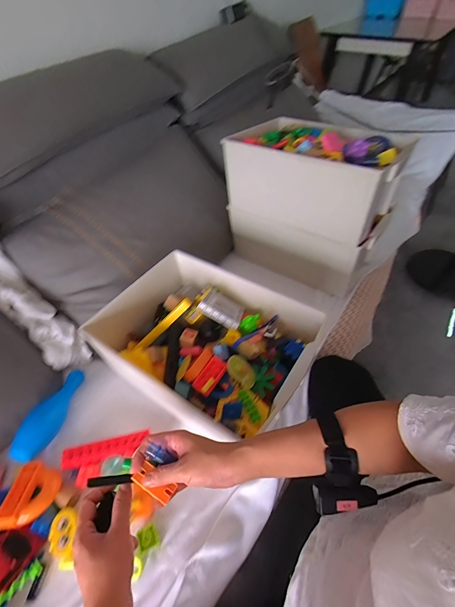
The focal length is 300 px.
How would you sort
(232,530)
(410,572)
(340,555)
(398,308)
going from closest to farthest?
(410,572)
(340,555)
(232,530)
(398,308)

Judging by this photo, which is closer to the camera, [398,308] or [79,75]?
[79,75]

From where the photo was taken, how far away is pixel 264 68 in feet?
3.931

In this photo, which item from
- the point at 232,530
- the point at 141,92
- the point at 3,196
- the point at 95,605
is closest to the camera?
the point at 95,605

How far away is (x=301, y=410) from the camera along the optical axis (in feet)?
2.124

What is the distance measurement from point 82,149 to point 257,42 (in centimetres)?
94.9

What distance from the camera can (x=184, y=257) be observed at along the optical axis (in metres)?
0.715

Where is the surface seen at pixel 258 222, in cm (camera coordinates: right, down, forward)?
(8.7, -22.6, 83.7)

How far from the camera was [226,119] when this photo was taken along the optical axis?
1058mm

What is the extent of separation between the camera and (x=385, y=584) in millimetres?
219

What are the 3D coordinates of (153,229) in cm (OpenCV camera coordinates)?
(-19.7, -19.7, 79.2)

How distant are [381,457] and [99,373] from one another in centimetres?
59.4

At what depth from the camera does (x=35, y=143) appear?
670 millimetres

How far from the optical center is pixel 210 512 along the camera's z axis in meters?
0.522

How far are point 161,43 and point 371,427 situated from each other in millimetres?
1750

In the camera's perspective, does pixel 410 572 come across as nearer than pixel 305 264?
Yes

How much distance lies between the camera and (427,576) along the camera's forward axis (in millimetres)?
196

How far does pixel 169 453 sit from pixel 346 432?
225 mm

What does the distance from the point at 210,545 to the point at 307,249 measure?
0.665m

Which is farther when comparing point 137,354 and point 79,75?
point 79,75

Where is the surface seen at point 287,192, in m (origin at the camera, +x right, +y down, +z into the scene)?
(0.141, -0.261, 0.707)

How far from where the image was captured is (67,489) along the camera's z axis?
53.5cm

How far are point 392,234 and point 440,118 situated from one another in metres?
0.601
